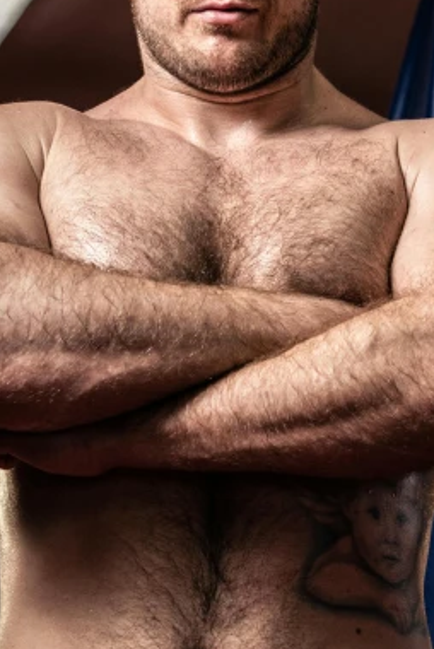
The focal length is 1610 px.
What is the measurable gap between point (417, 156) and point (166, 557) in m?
0.51

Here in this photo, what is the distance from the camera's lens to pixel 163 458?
1.49 m

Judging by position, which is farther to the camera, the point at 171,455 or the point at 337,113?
the point at 337,113

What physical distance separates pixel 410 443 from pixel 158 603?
0.94 feet

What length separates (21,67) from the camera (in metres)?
6.28

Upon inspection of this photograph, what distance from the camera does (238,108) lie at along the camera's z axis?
180cm

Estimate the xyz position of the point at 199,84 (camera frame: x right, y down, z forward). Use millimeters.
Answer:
(-20, -264, 1764)

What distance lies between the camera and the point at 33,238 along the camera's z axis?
5.23 ft

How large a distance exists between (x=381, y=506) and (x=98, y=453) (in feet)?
1.00

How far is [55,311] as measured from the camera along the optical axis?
1.45 metres

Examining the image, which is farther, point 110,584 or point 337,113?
point 337,113

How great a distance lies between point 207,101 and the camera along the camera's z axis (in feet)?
5.88

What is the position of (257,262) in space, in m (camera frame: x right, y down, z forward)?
(0.04, -0.06, 1.65)

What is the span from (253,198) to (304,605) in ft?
1.44

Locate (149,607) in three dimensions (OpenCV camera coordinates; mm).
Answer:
(-64, 268, 1526)

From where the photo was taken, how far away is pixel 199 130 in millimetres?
1784

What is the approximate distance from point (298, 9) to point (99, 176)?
0.95ft

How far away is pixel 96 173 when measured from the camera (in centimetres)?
169

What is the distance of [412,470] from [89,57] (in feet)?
15.8

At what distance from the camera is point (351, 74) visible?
640 cm
